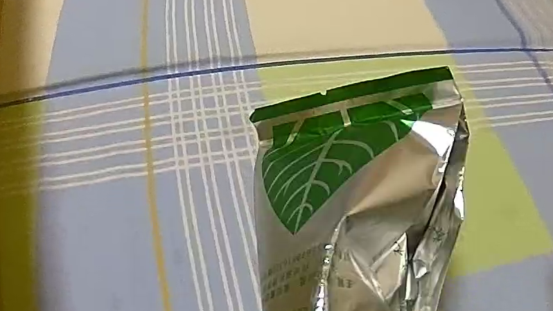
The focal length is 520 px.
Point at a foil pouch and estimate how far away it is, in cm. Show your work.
Pixel: (360, 167)
Opposite edges: (261, 281), (445, 274)
Size in the image = √((445 − 261)² + (281 − 274)²) = 184 px
Physical size ≈ 5.2 cm
Depth = focal length × physical size / size in the image = 520 × 5.2 / 184 = 14.7 cm
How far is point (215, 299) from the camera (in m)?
0.247
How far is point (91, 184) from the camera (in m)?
0.267
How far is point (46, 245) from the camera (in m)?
0.242
